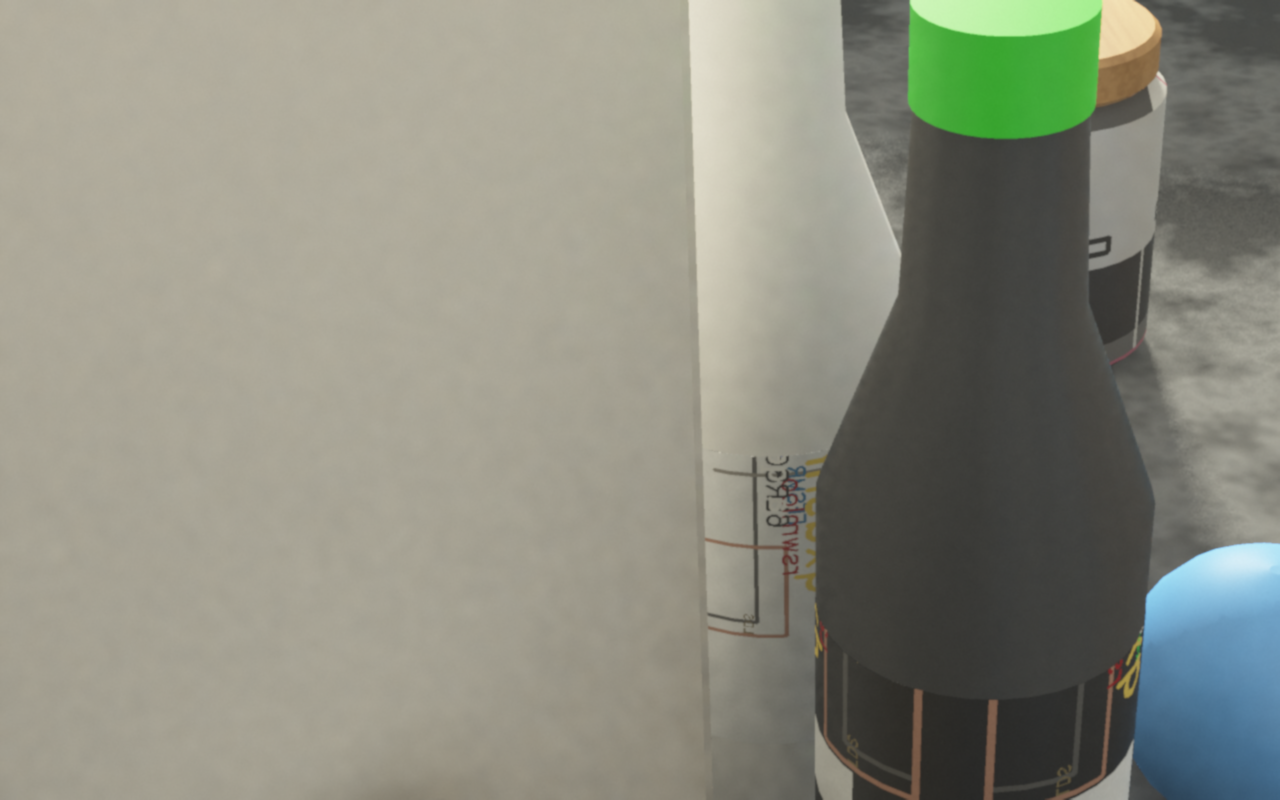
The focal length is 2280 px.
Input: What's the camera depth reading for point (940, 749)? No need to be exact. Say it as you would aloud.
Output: Forty centimetres.
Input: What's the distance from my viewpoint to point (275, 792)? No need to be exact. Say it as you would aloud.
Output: Thirty-eight centimetres.
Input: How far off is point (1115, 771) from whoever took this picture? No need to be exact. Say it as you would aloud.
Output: Forty-two centimetres.
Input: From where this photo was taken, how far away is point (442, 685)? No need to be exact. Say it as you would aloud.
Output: Thirty-nine centimetres.
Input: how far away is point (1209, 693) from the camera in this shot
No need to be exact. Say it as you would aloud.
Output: Forty-nine centimetres.
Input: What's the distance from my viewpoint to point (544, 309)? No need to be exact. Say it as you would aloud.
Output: Thirty-seven centimetres.
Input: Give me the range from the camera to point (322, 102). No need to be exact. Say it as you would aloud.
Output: Thirty-three centimetres.
